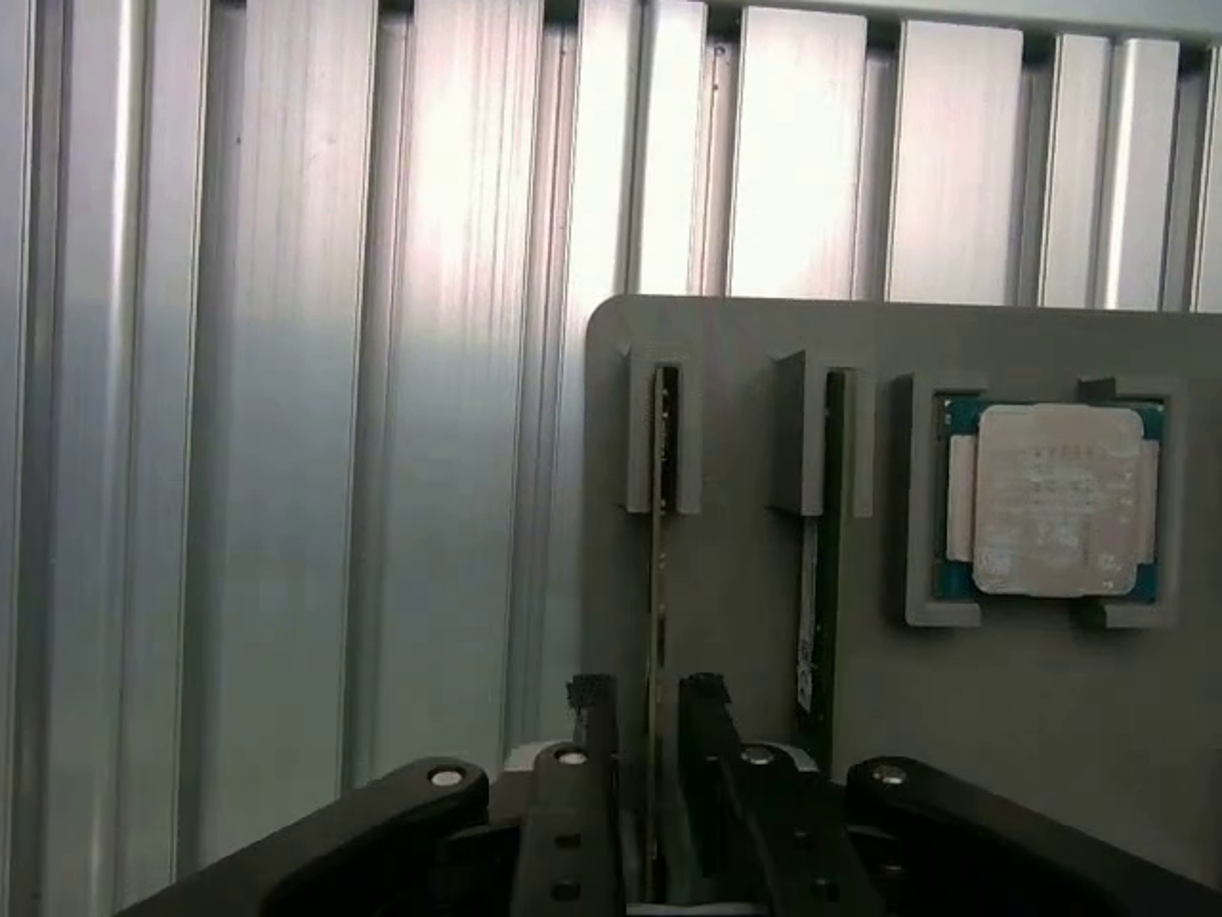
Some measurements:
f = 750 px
(1) What is the true 3D distance from the square silver processor chip @ (1058,501) to the ribbed aluminium table @ (285,383), in centimeters?
Solution: approximately 18.2 cm
(2) What's the grasp width for the square silver processor chip @ (1058,501), in centimeters?
Solution: approximately 3.9 cm
(3) Estimate depth: the grey holder @ (812,440). Answer in centimeters.
Solution: approximately 15.7 cm
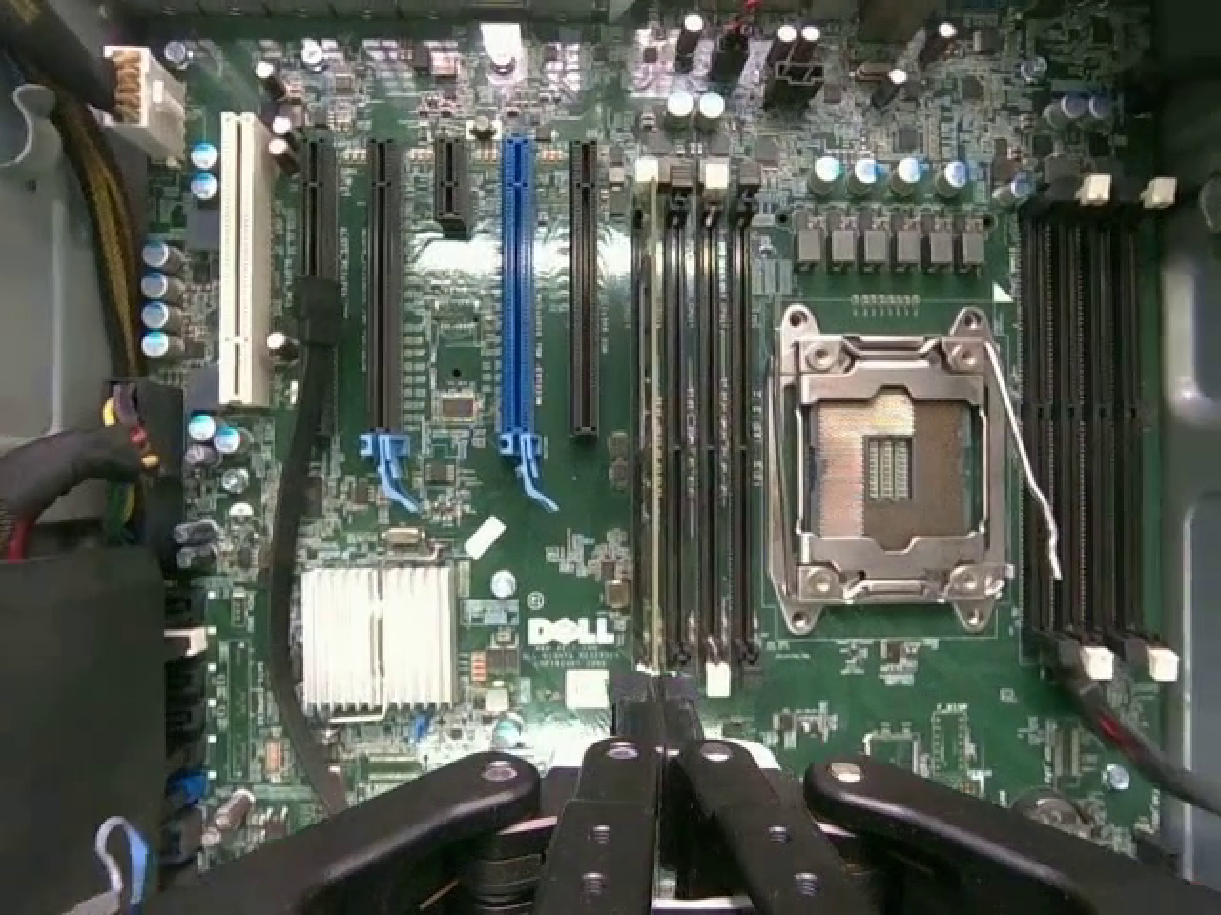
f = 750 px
(4) What is the true 3D distance from the heatsink @ (378,639) to the empty processor socket @ (888,467), in centimeters?
Solution: approximately 16.5 cm
(5) What's the grasp width for the heatsink @ (378,639), in centimeters?
Solution: approximately 4.5 cm
(6) Estimate depth: the empty processor socket @ (888,467). Answer in centimeters.
Solution: approximately 23.6 cm
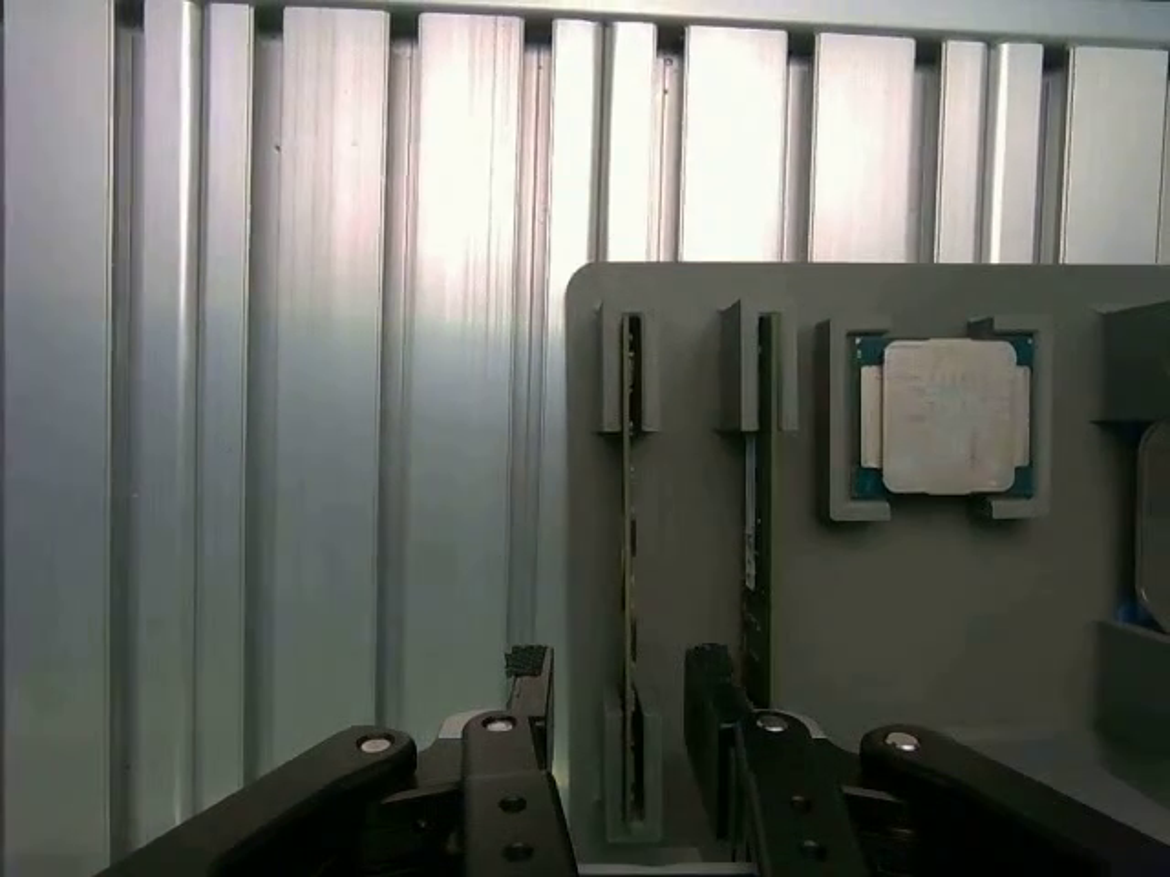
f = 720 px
(7) What is the true 3D distance from the square silver processor @ (949,419) to the grey holder block @ (677,457), in centimeters?
Solution: approximately 7.6 cm
(8) What's the grasp width for the square silver processor @ (949,419), in centimeters?
Solution: approximately 3.9 cm
(9) Estimate depth: the ram @ (631,547). Answer in centimeters.
Solution: approximately 19.6 cm
